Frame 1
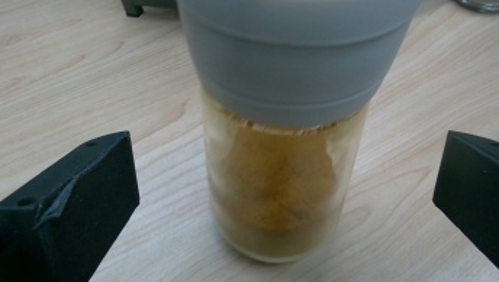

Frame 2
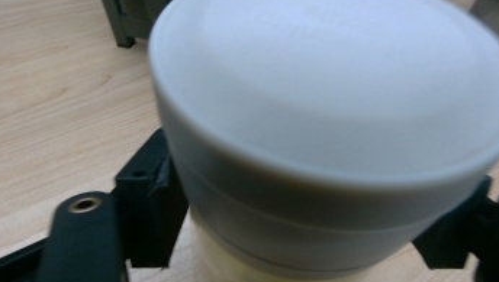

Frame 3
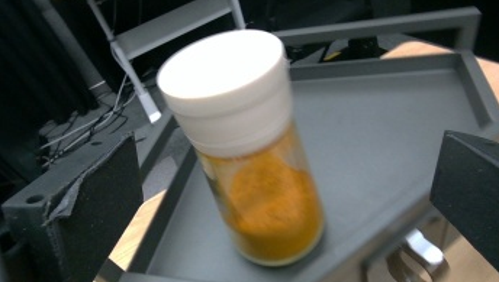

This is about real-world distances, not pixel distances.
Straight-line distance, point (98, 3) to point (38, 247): 85.3 inches.
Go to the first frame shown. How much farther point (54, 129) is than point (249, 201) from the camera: 3.6 inches.
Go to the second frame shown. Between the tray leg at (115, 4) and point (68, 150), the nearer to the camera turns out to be point (68, 150).
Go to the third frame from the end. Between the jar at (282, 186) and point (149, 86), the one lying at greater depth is point (149, 86).
